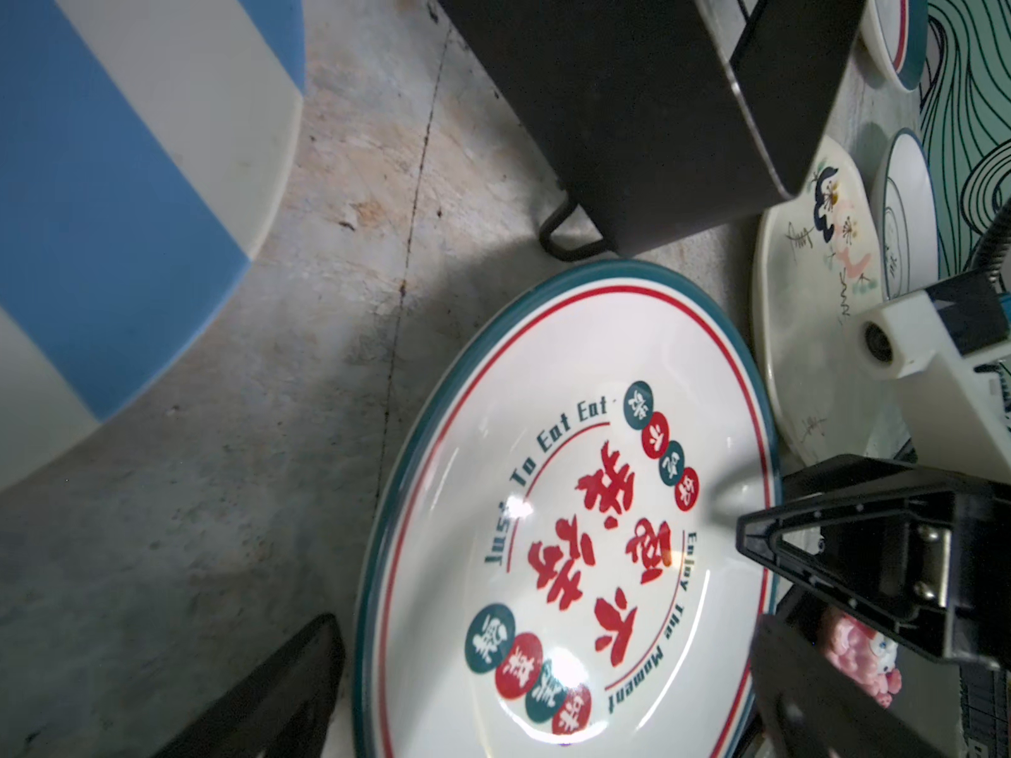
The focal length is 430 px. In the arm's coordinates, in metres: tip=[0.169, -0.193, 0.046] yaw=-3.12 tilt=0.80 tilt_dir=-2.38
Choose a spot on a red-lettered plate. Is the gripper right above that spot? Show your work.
Red-lettered plate: at (564, 595)
Going straight down, the gripper lands at: (471, 585)
Error right in the image ≈ 0.038 m
Error up in the image ≈ -0.014 m
Image right, in the arm's axes = (cos(yaw), sin(yaw)) = (cos(-3.12), sin(-3.12)) = (-1.000, -0.022)
Image up, in the arm's axes = (-sin(yaw), cos(yaw)) = (0.022, -1.000)
Move = error right * image right + error up * image up = 0.038 * (-1.000, -0.022) + (-0.014) * (0.022, -1.000) = (-0.038, 0.013) m
Target = tip + move = (0.169, -0.193) + (-0.038, 0.013) = (0.131, -0.180) m
Length of the move = sqrt((-0.038)^2 + 0.013^2) = 0.040 m
Lined up (within 0.02 m)? 0.040 >= 0.02, so no
